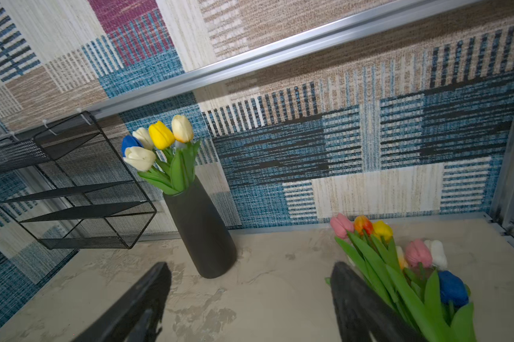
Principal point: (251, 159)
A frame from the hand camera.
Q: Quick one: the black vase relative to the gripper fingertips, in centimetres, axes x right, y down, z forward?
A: (-9.1, 8.8, 31.1)
